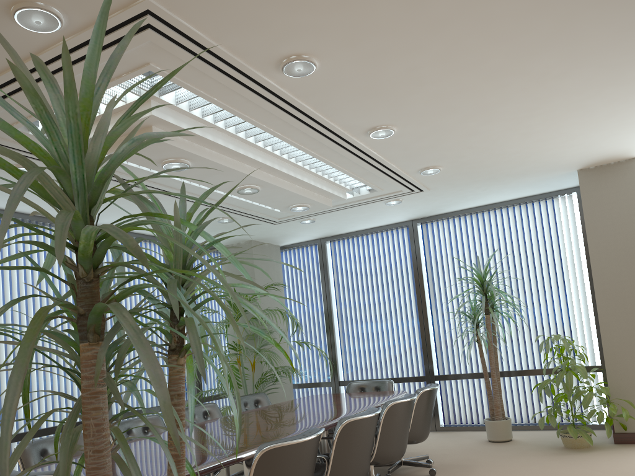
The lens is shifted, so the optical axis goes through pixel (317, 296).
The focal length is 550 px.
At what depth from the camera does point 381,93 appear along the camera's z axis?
3773 mm

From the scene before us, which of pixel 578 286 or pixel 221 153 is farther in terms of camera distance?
pixel 578 286

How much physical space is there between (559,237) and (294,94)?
15.8 ft

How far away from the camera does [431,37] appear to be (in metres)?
3.12

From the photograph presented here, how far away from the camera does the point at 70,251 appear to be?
638 centimetres

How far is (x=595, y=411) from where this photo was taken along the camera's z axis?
566 cm

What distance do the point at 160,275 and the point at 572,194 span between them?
7.04 m

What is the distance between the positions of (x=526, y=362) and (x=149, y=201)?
22.7 ft

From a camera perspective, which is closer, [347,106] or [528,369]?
[347,106]

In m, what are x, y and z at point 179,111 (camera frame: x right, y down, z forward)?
(-0.94, -1.27, 3.74)

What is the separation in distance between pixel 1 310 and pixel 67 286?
565 cm

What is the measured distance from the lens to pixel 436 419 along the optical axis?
7.69 m

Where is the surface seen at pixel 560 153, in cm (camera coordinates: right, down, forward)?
(245, -144, 550)

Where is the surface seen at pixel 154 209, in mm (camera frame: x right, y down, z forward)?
(-351, -185, 1174)

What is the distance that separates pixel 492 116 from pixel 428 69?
3.66 ft

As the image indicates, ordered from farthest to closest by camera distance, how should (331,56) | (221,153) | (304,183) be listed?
(304,183)
(221,153)
(331,56)

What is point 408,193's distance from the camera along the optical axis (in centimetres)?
642

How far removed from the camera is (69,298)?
6238 mm

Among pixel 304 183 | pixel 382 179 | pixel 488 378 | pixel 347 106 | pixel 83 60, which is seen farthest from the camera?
pixel 488 378

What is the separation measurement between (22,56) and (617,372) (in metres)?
6.04

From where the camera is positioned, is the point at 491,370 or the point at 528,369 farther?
the point at 528,369

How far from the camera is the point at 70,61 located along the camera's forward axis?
0.86 m

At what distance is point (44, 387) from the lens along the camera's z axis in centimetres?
588
